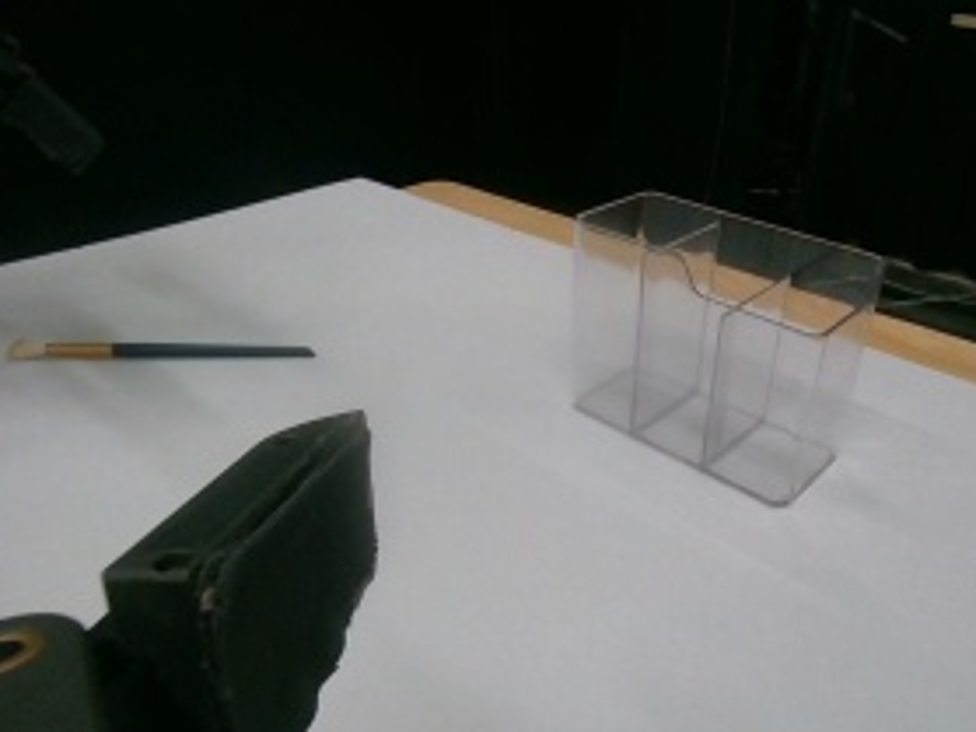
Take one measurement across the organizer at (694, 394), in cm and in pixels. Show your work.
True span ~ 11.4 cm
Edges: (673, 454), (740, 218)
Span in the image = sqrt((740 - 673)**2 + (454 - 218)**2) = 245 px
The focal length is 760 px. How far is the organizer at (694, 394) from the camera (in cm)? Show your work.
Depth = focal length * true span / span in the image = 760 * 11.4 / 245 = 35.4 cm
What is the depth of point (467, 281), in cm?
52.6
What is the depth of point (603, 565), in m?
0.304
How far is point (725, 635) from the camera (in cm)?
27.6
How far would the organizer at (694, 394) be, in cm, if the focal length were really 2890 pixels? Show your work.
Depth = focal length * true span / span in the image = 2890 * 11.4 / 245 = 134.5 cm
